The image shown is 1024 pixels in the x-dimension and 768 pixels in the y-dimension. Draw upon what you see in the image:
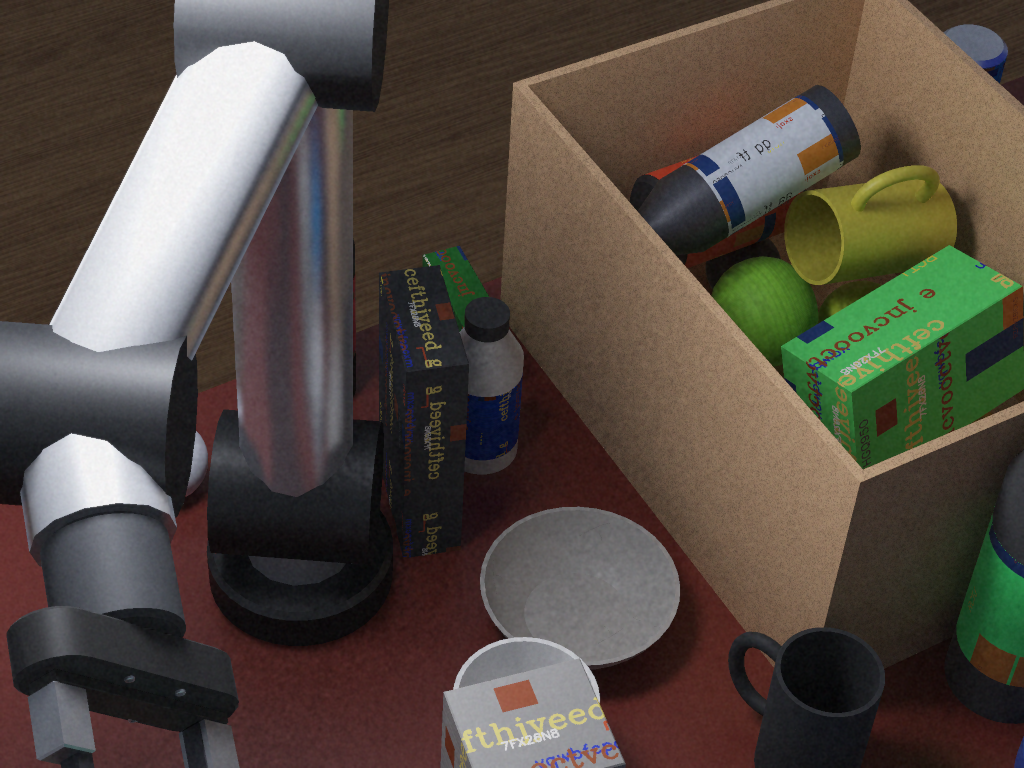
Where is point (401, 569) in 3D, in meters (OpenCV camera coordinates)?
(-0.074, 0.124, 1.432)

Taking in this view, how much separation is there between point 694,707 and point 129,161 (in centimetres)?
158.1

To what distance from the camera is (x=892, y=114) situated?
1.58m

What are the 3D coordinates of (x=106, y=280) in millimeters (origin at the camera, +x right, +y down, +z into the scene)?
(-200, -51, 1057)

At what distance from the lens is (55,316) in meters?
1.07

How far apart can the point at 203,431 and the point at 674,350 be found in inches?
14.06

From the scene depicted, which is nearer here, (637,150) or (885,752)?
(885,752)

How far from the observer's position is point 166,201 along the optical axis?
1.06m

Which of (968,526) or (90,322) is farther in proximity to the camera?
(968,526)

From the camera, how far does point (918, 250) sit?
4.933 ft

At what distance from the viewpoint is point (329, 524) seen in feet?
4.32

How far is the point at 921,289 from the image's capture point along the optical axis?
1.46m

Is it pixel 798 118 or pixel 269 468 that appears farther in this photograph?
pixel 798 118

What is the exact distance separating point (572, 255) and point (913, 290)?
9.21 inches

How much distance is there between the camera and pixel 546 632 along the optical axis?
1.40m

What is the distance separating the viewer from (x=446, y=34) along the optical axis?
2.95 meters
